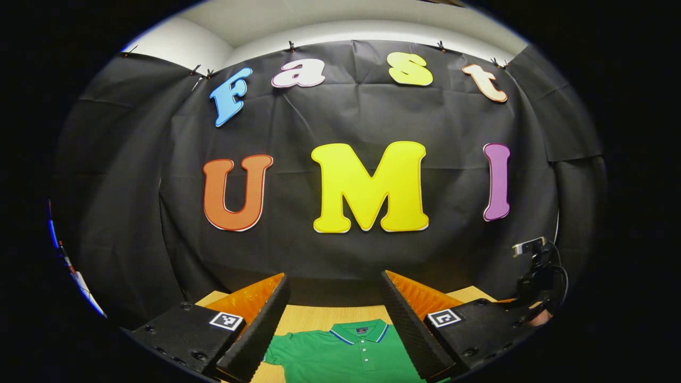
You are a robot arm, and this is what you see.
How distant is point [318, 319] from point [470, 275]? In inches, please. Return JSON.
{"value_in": 22.7}

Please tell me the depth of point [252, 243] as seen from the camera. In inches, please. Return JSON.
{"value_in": 17.8}

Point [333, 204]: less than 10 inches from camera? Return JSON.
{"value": false}

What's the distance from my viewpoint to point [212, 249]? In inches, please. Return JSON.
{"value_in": 17.6}

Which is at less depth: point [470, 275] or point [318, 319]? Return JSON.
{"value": "point [318, 319]"}

